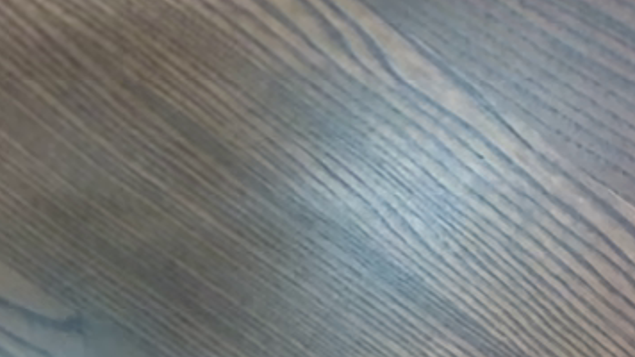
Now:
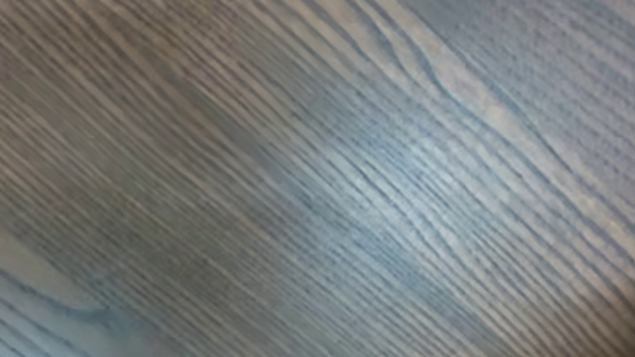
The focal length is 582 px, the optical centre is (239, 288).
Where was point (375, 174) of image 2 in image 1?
[336, 165]
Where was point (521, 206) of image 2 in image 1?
[485, 187]
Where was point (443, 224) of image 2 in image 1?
[408, 210]
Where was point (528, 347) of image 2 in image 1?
[505, 328]
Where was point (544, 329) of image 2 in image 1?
[520, 309]
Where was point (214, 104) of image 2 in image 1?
[171, 106]
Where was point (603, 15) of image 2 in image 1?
out of view
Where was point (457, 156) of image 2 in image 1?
[417, 141]
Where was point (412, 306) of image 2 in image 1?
[384, 294]
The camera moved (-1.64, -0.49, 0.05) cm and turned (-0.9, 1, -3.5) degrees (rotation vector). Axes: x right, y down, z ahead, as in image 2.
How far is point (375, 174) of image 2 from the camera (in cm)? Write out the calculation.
Same point in image 1: (336, 165)
Lens distortion: small
Corrected for the turn = (336, 165) rotated by (0.9, -1, 3.5) degrees = (334, 162)
Disparity in x = 334 - 375 = -41 px
Pixels from centre = 334 - 239 = 95 px
Depth = (focal length * move right - pixels from centre * move ahead) / disparity = (582 * (-1.64) - 95 * 0.05) / (-41) = (-954.48 - 4.75) / (-41) = -959.23 / (-41) = 23.4 cm
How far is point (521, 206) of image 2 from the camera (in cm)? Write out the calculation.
Same point in image 1: (485, 187)
Lens distortion: small
Corrected for the turn = (485, 187) rotated by (0.9, -1, 3.5) degrees = (480, 193)
Disparity in x = 480 - 521 = -41 px
Pixels from centre = 480 - 239 = 241 px
Depth = (focal length * move right - pixels from centre * move ahead) / disparity = (582 * (-1.64) - 241 * 0.05) / (-41) = (-954.48 - 12.05) / (-41) = -966.53 / (-41) = 23.6 cm
